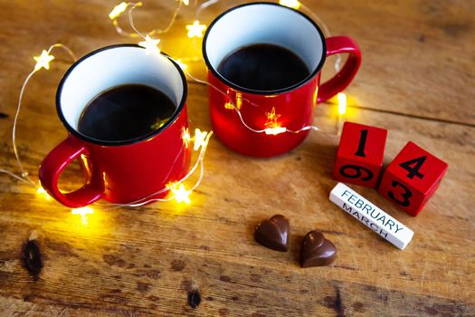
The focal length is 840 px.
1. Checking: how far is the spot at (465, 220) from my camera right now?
599 millimetres
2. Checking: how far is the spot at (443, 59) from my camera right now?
681 millimetres
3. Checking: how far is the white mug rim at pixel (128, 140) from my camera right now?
542 millimetres
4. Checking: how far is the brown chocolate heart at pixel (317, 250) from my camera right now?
575 millimetres
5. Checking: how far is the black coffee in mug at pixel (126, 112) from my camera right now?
599 millimetres
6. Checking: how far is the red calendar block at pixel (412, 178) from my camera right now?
585 millimetres
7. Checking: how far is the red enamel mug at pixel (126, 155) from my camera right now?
551 millimetres
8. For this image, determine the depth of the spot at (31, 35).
704 millimetres
